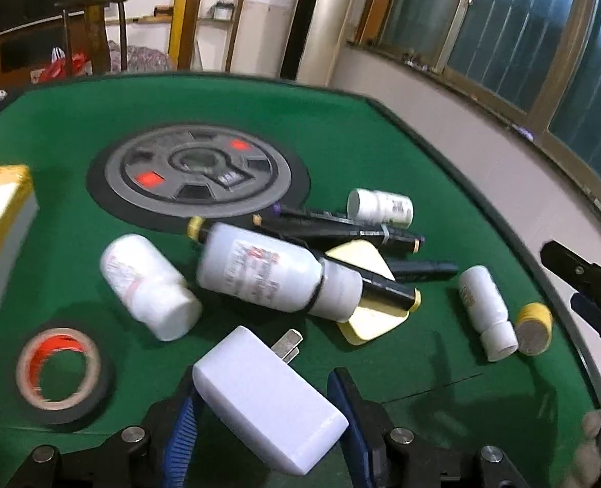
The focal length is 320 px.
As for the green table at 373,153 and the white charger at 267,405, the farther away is the green table.
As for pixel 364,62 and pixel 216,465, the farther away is pixel 364,62.
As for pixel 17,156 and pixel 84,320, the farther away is pixel 17,156.
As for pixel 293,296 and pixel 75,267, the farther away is pixel 75,267.
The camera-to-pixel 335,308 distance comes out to 15.5 cm.
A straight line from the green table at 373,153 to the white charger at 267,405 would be 43.5 cm long.
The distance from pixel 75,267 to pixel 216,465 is 16.0 cm.
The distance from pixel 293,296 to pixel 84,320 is 12.6 cm.
